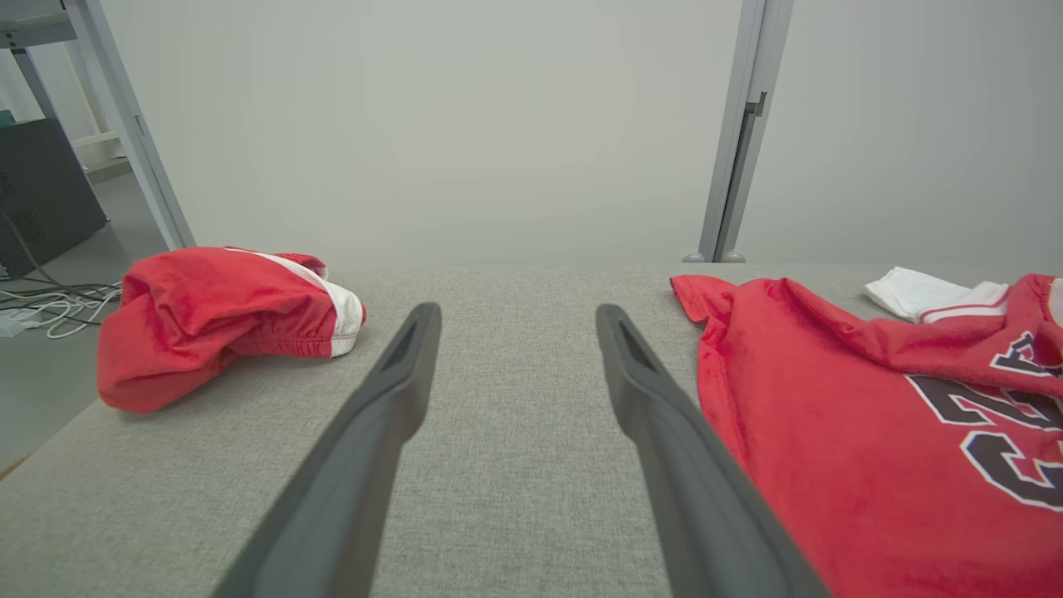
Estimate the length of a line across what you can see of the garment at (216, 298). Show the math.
True span: about 8.2 cm
Edges: (201, 247), (235, 361)
Apparent span = sqrt((235 - 201)^2 + (361 - 247)^2) = 119 px
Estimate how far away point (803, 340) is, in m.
0.274
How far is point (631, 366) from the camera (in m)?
0.083
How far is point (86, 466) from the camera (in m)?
0.231
